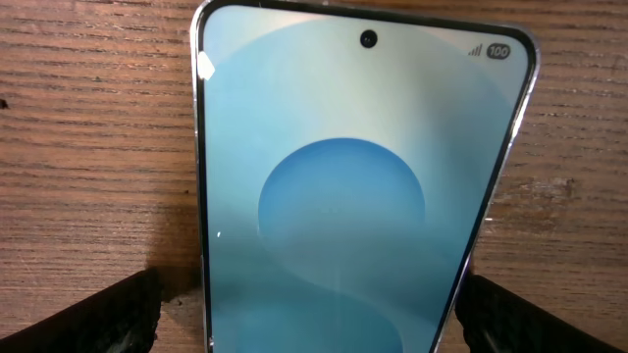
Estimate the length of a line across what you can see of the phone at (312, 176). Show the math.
Actual span ~ 7.3 cm
Opposite edges: (198, 176), (497, 176)
Apparent span = 497 - 198 = 299 px
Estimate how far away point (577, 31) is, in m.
0.07
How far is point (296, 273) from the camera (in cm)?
8.7
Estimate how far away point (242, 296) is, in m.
0.09
